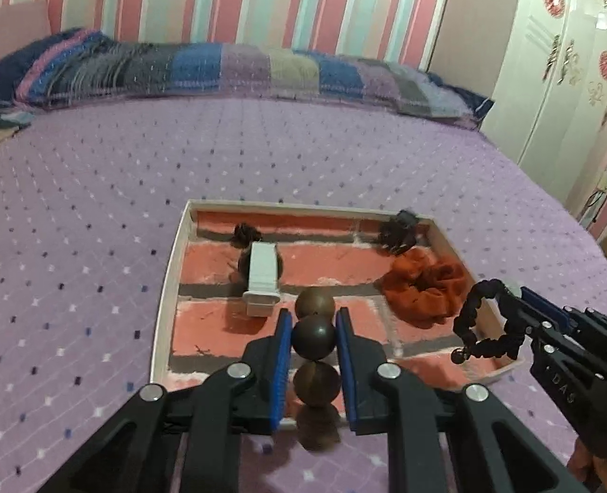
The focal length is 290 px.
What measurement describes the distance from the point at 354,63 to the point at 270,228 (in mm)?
933

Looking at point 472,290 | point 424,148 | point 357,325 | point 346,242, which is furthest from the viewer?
point 424,148

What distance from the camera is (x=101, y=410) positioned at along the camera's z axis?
0.520 ft

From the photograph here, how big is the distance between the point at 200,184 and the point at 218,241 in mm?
131

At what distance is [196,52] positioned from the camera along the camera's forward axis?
0.779 m

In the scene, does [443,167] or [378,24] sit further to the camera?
[378,24]

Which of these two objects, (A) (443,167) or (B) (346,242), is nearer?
(B) (346,242)

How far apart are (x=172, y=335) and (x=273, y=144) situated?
16.91 inches

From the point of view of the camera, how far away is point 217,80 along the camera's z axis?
30.33 inches

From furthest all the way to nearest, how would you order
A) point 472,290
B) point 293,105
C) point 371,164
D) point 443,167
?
point 293,105, point 443,167, point 371,164, point 472,290

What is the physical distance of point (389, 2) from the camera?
3.684 feet

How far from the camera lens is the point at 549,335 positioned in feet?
0.401

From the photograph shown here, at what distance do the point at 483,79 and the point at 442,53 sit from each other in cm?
40.7

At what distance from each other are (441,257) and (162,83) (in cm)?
89.2

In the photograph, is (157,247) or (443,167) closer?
(157,247)

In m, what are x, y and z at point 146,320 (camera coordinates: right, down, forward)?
(-0.143, 0.068, 0.232)

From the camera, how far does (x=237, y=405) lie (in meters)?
0.065

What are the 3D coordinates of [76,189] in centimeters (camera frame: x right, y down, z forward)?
(-36.5, -8.9, 35.6)

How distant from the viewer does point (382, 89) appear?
929mm

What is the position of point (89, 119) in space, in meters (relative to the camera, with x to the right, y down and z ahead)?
(-0.584, -0.338, 0.576)

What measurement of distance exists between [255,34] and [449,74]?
105.4cm

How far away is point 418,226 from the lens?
391 millimetres

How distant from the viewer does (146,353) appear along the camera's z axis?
20.9 centimetres
